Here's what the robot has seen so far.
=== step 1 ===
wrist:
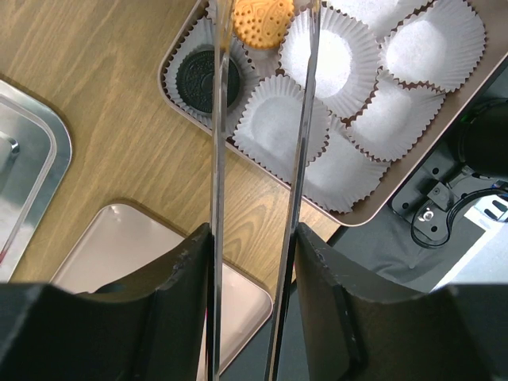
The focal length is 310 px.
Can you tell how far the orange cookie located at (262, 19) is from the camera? 230 mm
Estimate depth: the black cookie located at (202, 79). 235 mm
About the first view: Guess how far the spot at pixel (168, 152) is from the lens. 265 mm
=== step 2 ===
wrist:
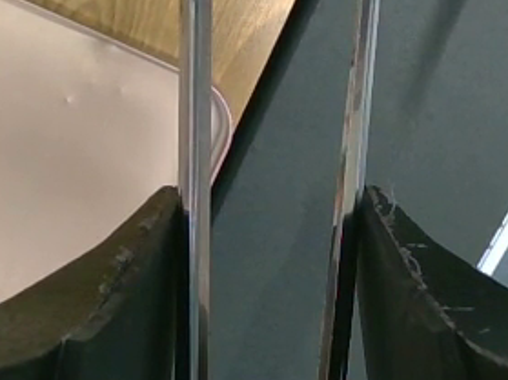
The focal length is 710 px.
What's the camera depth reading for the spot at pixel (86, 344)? 77 mm
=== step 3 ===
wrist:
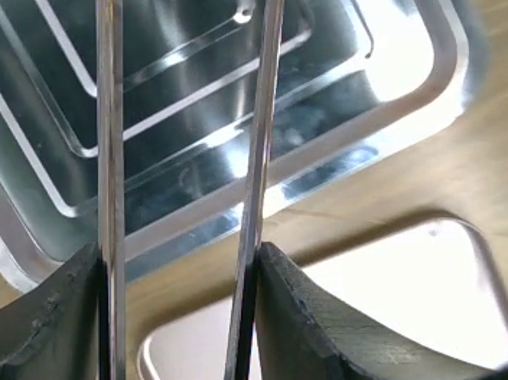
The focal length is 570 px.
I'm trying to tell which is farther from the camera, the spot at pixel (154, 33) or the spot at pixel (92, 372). the spot at pixel (154, 33)
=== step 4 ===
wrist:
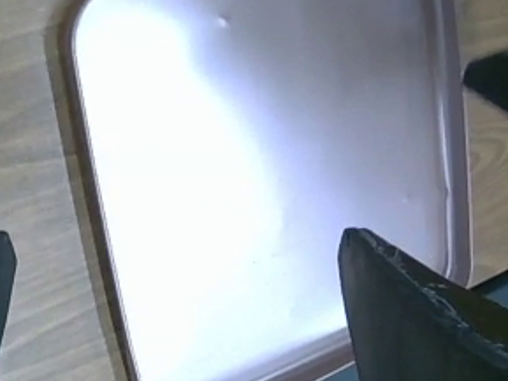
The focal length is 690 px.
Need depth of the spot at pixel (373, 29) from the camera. 316 mm
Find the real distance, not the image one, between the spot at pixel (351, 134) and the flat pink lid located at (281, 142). 38 mm
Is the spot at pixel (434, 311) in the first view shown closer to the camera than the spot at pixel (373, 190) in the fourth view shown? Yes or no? yes
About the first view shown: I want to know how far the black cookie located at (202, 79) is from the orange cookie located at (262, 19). 63 mm
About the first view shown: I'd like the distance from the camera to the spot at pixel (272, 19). 230 mm
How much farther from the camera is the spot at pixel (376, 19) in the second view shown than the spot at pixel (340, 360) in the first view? 205 mm
